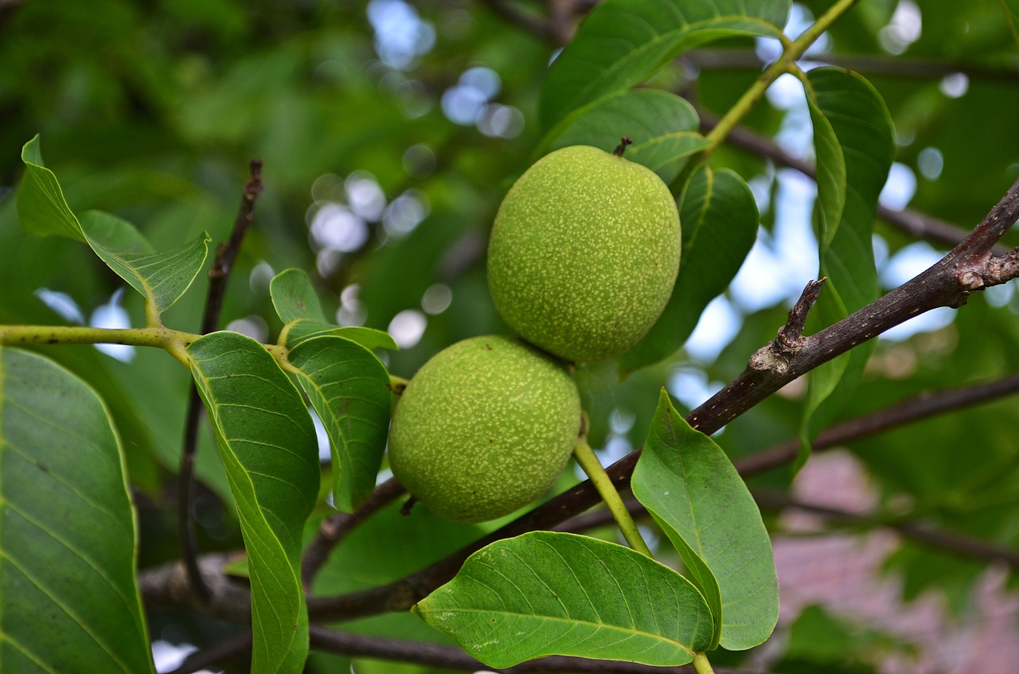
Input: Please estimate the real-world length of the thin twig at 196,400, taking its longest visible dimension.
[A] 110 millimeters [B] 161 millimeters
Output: [A]
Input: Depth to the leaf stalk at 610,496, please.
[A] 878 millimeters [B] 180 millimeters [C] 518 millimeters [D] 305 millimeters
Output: [D]
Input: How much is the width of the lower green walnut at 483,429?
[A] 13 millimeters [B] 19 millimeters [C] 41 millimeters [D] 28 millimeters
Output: [C]
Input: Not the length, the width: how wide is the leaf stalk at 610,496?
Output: 4 millimeters.
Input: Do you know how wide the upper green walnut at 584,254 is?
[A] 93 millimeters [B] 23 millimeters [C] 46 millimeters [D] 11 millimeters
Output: [C]
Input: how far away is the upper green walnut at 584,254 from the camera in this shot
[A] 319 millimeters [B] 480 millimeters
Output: [A]
